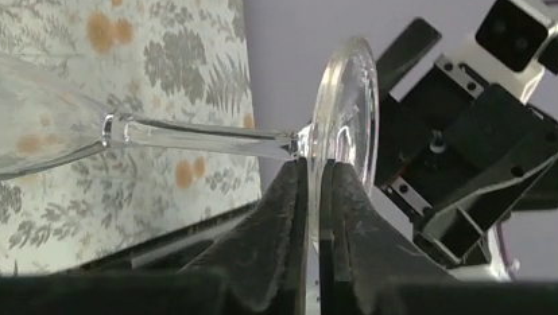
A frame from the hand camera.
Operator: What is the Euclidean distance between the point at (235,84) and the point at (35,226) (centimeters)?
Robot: 44.8 cm
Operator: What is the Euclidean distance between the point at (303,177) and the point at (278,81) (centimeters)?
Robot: 87.7 cm
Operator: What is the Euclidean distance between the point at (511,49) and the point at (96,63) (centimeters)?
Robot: 43.5 cm
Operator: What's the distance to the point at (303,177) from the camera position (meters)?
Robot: Estimated at 0.125 m.
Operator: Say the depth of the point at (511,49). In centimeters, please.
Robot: Estimated at 36.1 cm.
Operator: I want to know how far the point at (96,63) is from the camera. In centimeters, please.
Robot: The depth is 62.5 cm.
